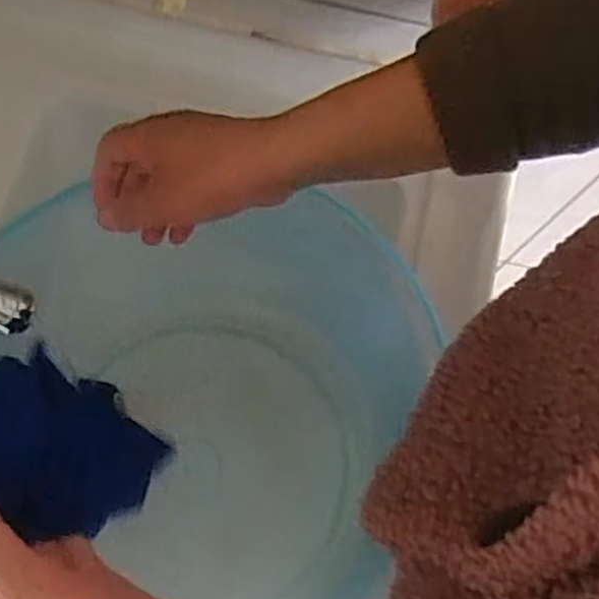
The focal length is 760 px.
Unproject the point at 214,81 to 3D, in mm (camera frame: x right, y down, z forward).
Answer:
(-72, -167, 619)

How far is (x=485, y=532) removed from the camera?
0.749ft

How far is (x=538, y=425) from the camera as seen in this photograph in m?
0.247

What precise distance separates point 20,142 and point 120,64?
10.1 centimetres

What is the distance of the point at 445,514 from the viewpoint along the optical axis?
0.786 feet

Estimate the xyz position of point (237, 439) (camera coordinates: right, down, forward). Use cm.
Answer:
(-5.0, 11.0, 58.5)

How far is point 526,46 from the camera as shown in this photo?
0.389 meters

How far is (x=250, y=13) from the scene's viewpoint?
2.014ft

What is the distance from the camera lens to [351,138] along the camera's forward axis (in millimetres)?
415

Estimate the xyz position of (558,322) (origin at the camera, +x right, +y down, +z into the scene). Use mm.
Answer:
(78, 9, 258)

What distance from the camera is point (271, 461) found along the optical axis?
576 millimetres

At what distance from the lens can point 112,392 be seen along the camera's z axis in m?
0.597

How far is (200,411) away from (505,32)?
0.339m

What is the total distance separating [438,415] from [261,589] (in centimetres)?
29.9

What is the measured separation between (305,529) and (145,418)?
0.153 m

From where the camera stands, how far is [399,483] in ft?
0.850
